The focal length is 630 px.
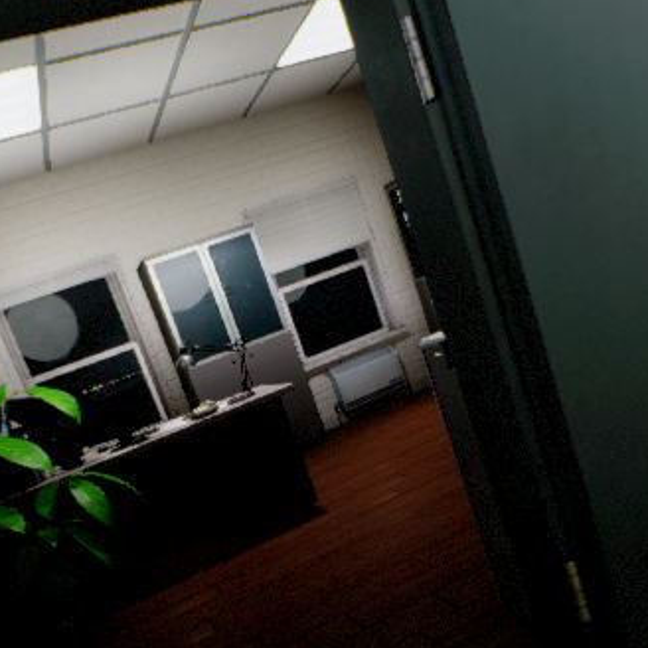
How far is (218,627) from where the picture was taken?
285 cm

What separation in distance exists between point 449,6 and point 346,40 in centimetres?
473

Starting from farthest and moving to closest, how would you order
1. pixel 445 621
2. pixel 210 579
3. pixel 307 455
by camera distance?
pixel 307 455 → pixel 210 579 → pixel 445 621

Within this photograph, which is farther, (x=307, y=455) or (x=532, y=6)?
(x=307, y=455)

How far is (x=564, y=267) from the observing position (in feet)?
5.28

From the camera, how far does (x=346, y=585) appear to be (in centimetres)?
288

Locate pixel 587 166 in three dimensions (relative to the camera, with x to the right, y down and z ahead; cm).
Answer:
(61, -34, 165)

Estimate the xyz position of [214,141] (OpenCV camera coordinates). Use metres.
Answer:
(-1.13, -1.75, 6.70)

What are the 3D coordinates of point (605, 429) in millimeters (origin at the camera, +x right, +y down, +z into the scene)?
(690, 277, 1617)

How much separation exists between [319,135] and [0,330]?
150 inches

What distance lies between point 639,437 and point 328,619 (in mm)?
1580

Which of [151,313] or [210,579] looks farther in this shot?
[151,313]

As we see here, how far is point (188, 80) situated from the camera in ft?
17.6

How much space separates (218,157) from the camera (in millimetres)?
6696

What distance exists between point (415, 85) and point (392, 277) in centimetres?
572

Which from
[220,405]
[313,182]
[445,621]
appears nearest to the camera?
[445,621]

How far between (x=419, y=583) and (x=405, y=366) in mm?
4659

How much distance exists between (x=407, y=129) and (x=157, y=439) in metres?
2.71

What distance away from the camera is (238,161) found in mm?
6774

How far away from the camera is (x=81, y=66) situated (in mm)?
4437

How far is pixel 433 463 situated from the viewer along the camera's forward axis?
4.39 meters

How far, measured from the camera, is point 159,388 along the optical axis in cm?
624

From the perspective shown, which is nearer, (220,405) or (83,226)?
(220,405)
